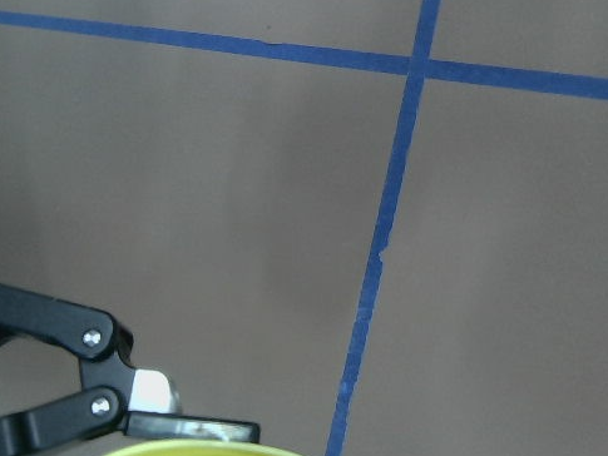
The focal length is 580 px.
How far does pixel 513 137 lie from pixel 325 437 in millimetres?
202

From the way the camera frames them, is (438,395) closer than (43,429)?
No

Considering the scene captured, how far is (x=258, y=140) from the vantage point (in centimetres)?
35.6

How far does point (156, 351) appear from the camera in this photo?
0.404 meters

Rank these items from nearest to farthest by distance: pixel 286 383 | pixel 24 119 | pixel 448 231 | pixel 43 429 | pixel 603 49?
pixel 43 429, pixel 603 49, pixel 448 231, pixel 286 383, pixel 24 119

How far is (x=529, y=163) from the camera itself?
0.283 meters

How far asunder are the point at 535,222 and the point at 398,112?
0.092 m

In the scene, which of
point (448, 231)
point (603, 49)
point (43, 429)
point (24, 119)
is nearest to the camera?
point (43, 429)

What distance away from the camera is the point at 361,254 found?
1.076 feet

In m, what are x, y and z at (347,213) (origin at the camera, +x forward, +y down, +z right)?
(0.331, -0.008, 0.025)

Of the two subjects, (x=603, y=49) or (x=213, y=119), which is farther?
(x=213, y=119)

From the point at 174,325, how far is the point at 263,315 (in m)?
0.072

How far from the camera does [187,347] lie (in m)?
0.391

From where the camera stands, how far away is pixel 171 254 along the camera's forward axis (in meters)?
0.393

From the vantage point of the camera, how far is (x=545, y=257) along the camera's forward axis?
0.282 meters

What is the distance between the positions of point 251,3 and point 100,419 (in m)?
0.268

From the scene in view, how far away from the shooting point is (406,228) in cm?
31.5

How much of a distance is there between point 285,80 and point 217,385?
7.86 inches

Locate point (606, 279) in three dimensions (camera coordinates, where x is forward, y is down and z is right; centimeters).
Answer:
(27.0, 2.5, 14.2)

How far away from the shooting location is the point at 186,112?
0.381 m

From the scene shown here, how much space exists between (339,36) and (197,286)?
18.2 cm

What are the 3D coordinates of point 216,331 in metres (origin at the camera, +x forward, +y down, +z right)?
(0.379, 0.067, -0.057)

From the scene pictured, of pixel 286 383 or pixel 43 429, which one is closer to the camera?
pixel 43 429
